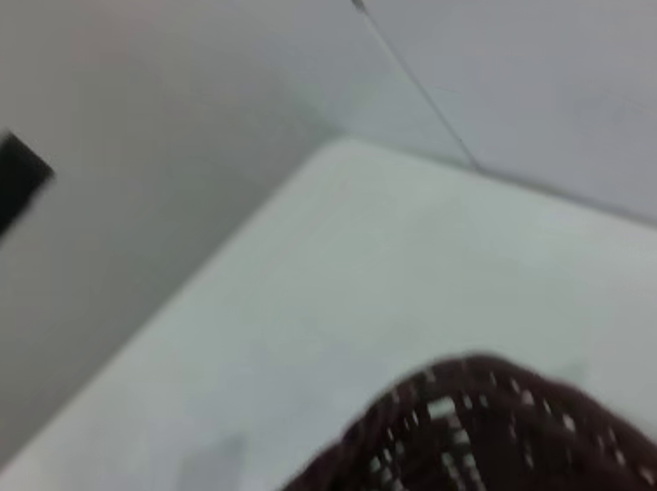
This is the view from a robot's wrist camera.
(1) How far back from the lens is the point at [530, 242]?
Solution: Somewhere near 53.9 cm.
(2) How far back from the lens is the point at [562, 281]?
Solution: Somewhere near 50.0 cm.
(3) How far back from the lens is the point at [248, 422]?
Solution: Somewhere near 57.9 cm.
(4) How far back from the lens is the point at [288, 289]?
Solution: Somewhere near 65.7 cm.
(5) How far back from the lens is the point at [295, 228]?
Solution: Somewhere near 71.2 cm.
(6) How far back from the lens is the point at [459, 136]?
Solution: Somewhere near 58.8 cm.
